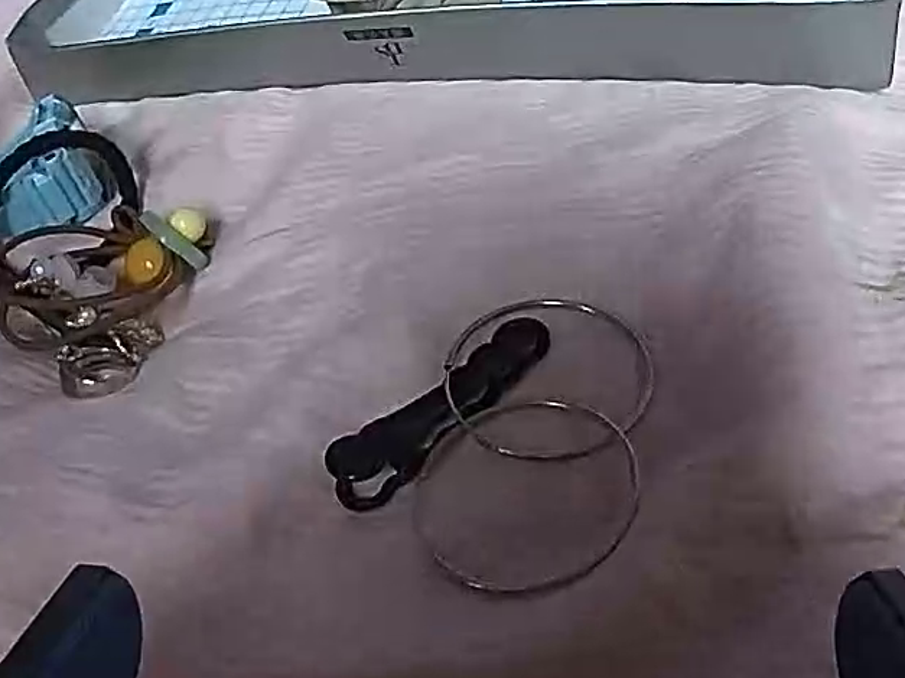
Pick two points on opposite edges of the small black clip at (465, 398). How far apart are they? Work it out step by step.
Real size ~ 5.7 cm
Edges: (335, 489), (549, 340)
Size in the image = sqrt((549 - 335)**2 + (489 - 340)**2) = 261 px
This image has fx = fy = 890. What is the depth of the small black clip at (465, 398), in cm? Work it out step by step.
Distance from the camera = focal length * real size / size in the image = 890 * 5.7 / 261 = 19.4 cm
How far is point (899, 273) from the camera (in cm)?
19.2
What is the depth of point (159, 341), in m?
0.23
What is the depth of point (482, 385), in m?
0.19
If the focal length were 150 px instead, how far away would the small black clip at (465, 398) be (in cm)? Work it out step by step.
Distance from the camera = focal length * real size / size in the image = 150 * 5.7 / 261 = 3.3 cm
